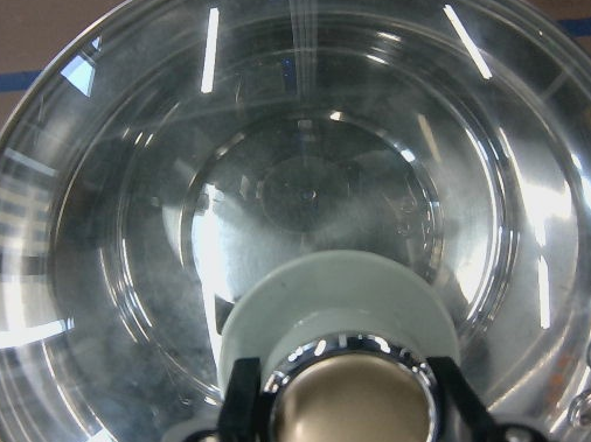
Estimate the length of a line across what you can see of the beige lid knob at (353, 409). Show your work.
Real size ≈ 3.8 cm
Opposite edges: (276, 409), (435, 409)
Apparent size = 435 − 276 = 159 px
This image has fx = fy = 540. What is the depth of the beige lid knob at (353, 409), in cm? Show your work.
Distance from the camera = focal length × real size ÷ apparent size = 540 × 3.8 ÷ 159 = 12.9 cm
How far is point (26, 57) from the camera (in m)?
0.291
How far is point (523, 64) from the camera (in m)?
0.187
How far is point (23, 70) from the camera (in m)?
0.292
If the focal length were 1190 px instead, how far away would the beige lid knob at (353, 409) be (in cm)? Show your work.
Distance from the camera = focal length × real size ÷ apparent size = 1190 × 3.8 ÷ 159 = 28.4 cm
